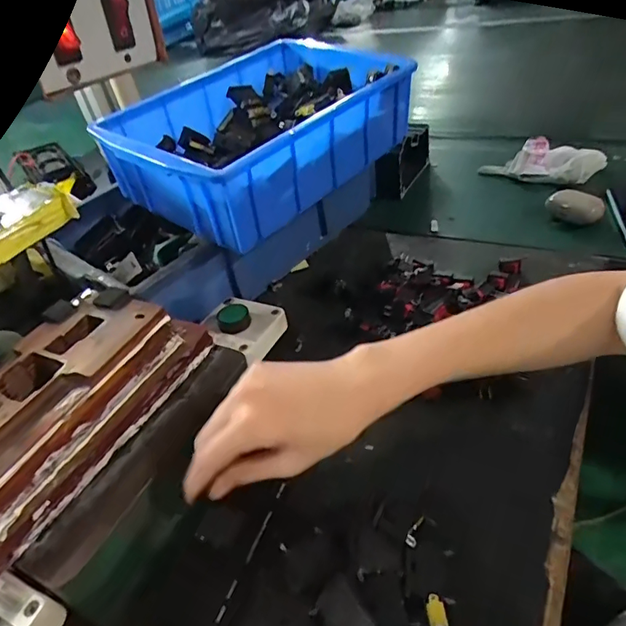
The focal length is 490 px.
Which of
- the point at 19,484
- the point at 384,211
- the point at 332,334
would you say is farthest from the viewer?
the point at 384,211

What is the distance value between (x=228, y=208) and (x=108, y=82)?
339 millimetres

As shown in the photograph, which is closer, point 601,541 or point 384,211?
point 384,211

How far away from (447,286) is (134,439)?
313 mm

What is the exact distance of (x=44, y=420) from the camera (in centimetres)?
30.4

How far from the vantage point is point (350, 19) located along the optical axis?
4.297ft

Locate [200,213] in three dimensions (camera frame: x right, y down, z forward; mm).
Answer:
(-100, -89, 437)

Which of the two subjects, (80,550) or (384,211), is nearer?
(80,550)

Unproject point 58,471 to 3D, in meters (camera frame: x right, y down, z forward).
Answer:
(-0.158, 0.098, 0.303)

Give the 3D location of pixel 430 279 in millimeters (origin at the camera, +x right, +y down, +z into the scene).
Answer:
(117, -33, 487)

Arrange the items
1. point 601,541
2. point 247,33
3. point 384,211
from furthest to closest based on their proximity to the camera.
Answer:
point 247,33 → point 601,541 → point 384,211

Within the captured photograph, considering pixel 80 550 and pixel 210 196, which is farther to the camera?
pixel 210 196

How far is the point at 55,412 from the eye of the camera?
0.308 metres

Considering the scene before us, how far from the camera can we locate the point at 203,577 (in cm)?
32.3

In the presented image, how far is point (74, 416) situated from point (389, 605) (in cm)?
22.3

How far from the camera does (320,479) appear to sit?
358 millimetres

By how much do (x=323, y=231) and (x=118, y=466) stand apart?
1.205 feet

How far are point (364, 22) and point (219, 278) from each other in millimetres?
1252

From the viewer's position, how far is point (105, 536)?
0.956 ft

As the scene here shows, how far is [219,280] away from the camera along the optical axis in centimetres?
50.1

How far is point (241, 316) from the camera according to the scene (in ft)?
1.398

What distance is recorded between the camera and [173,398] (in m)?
0.363

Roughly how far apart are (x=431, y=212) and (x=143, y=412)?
1.524 ft
